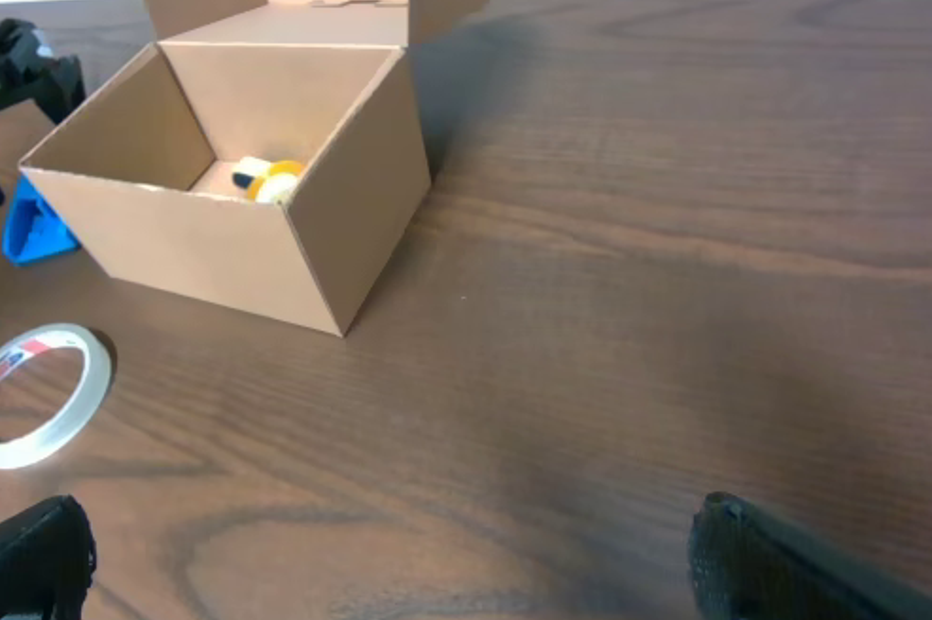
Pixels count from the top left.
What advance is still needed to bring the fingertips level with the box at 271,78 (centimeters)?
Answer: 35.6 cm
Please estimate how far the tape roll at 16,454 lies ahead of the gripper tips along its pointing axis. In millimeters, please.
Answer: 205 mm
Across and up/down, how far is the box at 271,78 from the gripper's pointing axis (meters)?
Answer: left 0.077 m, up 0.049 m
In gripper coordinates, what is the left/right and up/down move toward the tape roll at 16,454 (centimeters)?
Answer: left 20.8 cm, down 13.8 cm
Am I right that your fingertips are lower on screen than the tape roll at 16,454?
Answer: yes
